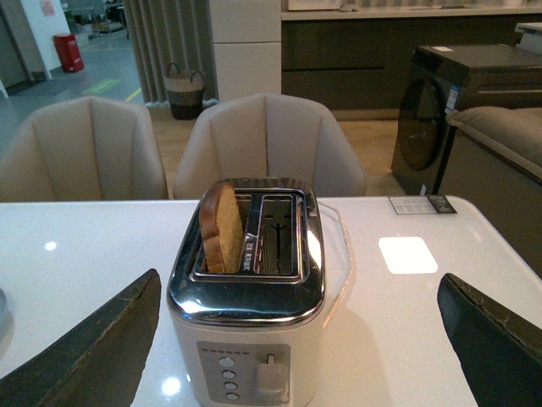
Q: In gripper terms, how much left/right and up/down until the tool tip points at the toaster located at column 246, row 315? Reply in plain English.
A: Lining up the fingers on the toaster located at column 246, row 315 means moving them 2.9cm to the left and 14.9cm down.
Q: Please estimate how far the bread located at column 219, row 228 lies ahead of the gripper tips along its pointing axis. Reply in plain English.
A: The remaining forward travel before the fingers are even with the bread located at column 219, row 228 is 20.9cm.
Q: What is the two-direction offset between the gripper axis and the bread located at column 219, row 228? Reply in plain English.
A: To center the bread located at column 219, row 228 on the tool axis, the gripper moves 6.0cm to the left and 11.9cm down.
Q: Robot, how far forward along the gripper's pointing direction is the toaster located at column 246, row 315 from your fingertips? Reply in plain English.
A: The remaining forward travel before the fingers are even with the toaster located at column 246, row 315 is 12.3cm.
